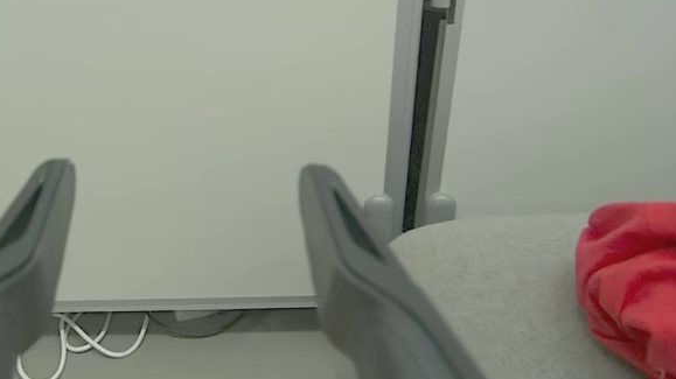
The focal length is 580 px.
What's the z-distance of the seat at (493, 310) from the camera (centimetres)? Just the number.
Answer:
42.0
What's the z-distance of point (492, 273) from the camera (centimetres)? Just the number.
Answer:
45.8
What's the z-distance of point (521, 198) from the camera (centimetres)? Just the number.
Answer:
86.1
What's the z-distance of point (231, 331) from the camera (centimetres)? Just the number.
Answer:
90.6
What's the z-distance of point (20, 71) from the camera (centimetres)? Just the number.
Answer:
64.5
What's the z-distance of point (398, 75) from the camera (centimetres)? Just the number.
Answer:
74.7
